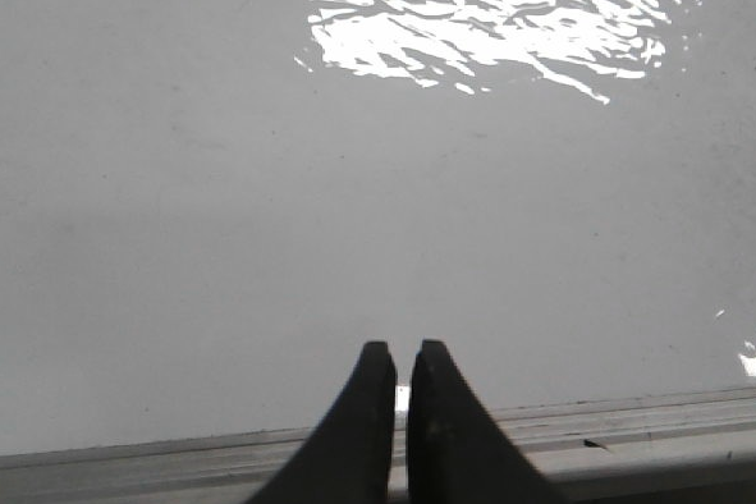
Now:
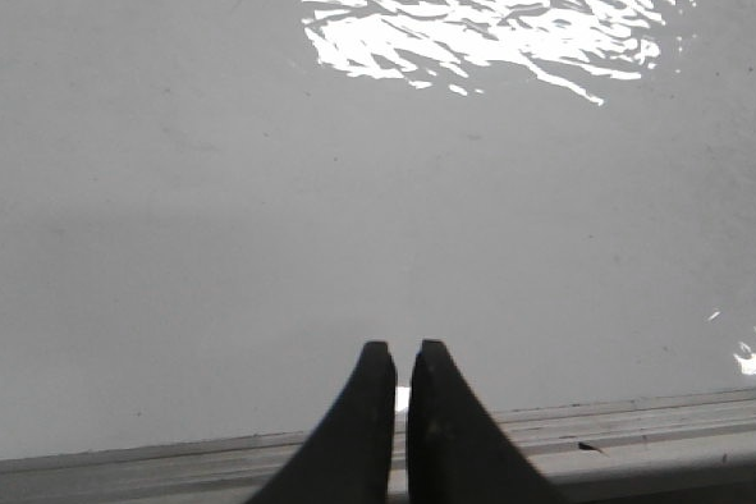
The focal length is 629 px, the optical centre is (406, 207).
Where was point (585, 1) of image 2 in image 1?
[591, 1]
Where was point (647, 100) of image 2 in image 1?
[653, 99]
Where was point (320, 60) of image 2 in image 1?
[327, 59]
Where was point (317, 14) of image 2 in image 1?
[324, 13]
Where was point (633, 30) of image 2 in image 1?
[639, 28]
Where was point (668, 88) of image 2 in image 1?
[674, 87]
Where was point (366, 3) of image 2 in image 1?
[373, 2]
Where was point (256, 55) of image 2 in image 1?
[264, 54]
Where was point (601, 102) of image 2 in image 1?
[607, 101]
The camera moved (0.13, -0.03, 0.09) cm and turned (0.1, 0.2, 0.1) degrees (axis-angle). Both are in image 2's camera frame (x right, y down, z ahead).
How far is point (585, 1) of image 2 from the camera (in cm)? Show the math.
In image 1: (591, 1)
Lens distortion: small
With the camera's turn undone = (591, 1) rotated by (-0.1, -0.2, -0.1) degrees = (588, 2)
Disparity in x = 588 − 585 = 3 px, too small to triangulate
Depth ≈ 20.3 cm
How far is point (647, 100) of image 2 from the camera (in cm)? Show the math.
In image 1: (653, 99)
Lens distortion: small
With the camera's turn undone = (653, 99) rotated by (-0.1, -0.2, -0.1) degrees = (650, 100)
Disparity in x = 650 − 647 = 3 px, too small to triangulate
Depth ≈ 20.0 cm
